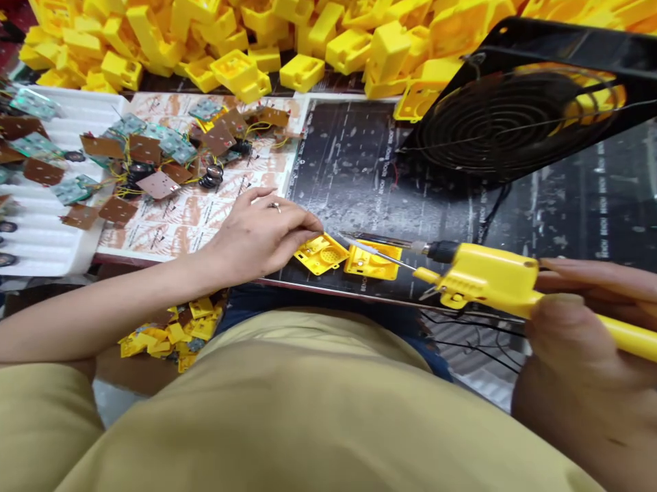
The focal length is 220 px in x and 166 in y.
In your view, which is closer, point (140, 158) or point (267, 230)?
point (267, 230)

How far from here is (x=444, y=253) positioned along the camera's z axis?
16.4 centimetres

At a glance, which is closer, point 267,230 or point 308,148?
point 267,230

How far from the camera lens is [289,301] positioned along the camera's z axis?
1.508ft

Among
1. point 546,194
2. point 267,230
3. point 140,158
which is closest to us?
point 267,230

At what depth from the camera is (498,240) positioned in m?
0.272

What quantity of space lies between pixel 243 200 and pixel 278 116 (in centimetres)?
17.4

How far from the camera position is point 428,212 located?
0.886 ft

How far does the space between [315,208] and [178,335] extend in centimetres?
44.1

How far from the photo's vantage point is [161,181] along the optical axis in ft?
0.707

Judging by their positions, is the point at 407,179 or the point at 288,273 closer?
the point at 288,273

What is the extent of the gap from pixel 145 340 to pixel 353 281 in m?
0.457

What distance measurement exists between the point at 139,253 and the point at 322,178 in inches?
9.96

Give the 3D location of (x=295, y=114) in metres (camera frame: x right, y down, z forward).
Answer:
(-0.045, -0.230, 0.285)

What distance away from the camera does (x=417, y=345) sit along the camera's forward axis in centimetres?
38.5

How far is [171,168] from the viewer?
0.224 meters

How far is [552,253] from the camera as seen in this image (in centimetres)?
27.6

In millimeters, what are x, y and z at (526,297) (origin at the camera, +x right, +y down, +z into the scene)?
(102, 37, 152)

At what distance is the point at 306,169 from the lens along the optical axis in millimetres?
267

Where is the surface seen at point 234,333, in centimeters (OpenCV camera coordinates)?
(-13.6, 17.0, 29.4)

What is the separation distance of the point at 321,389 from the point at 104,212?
12.22 inches

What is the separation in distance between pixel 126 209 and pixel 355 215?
0.905ft

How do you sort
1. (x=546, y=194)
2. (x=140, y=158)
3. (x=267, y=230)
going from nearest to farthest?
(x=267, y=230) < (x=140, y=158) < (x=546, y=194)
